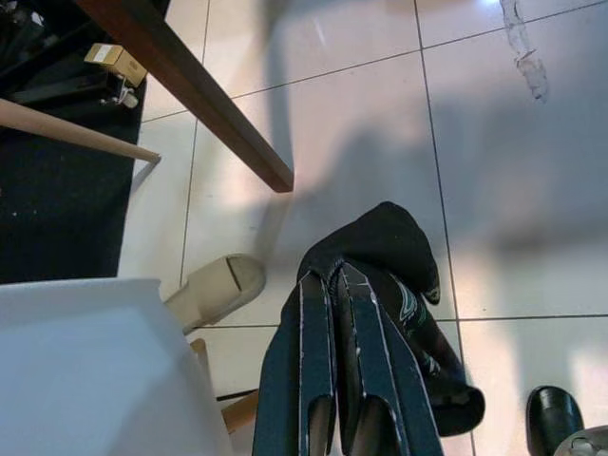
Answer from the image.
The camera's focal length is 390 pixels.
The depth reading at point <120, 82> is 40 in.
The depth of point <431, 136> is 29 in.
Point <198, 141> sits 37 in from the camera.
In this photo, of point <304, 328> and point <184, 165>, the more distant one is point <184, 165>.
